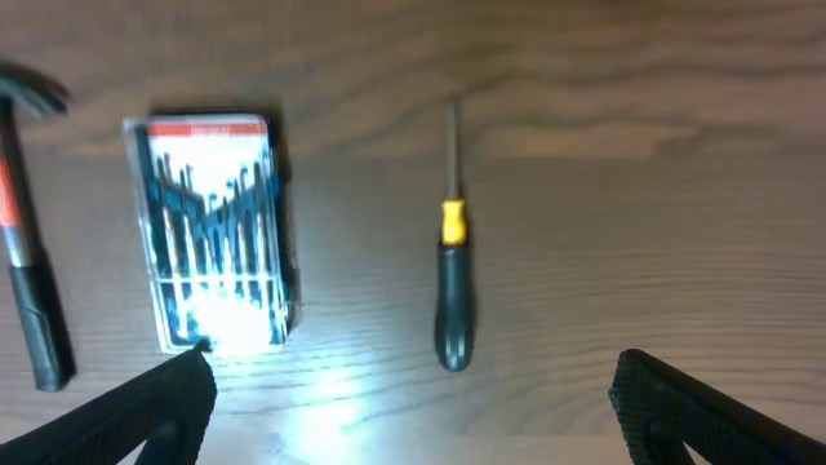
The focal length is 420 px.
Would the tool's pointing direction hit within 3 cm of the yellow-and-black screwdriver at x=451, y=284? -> no
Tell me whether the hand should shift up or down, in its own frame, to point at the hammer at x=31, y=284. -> down
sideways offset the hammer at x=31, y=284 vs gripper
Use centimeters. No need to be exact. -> 22 cm to the left
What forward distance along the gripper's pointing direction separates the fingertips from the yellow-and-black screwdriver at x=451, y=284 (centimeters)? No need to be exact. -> 13 cm
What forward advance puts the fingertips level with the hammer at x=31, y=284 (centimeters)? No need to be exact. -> 13 cm
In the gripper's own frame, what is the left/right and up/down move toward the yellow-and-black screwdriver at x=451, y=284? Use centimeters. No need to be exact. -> 2 cm to the right, 5 cm down
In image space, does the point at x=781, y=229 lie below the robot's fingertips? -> no
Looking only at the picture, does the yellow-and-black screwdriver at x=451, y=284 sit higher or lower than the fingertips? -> higher
